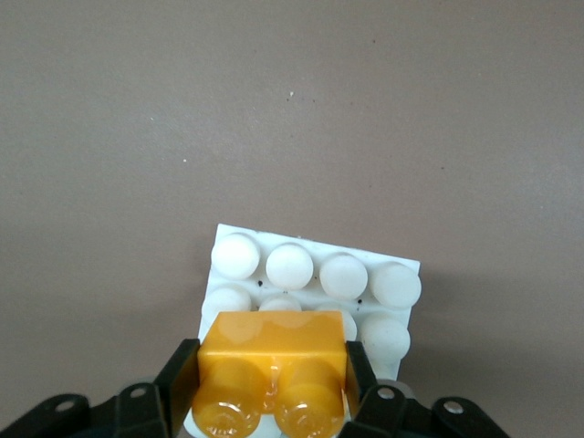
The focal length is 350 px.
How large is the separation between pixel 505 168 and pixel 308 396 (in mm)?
185

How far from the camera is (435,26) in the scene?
0.217m

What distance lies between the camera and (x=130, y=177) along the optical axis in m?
0.221

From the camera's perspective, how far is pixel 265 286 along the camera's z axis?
21.7 centimetres

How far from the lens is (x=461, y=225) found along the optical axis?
222 mm

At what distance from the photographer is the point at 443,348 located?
0.226 m

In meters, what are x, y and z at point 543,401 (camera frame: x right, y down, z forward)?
(0.161, 0.116, 0.228)

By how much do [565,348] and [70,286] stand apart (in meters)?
0.319

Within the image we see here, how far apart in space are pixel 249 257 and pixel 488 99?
0.176 meters

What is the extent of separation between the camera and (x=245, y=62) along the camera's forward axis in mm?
218

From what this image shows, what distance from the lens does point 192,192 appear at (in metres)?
0.221

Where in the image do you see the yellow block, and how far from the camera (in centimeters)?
(272, 370), 13.9 centimeters

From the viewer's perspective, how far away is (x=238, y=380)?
0.132m

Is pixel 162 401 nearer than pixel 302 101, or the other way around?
pixel 162 401

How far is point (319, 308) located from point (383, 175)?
91mm

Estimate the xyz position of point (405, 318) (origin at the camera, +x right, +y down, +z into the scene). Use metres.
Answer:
(0.069, 0.059, 0.218)

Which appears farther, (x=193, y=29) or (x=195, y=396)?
(x=193, y=29)
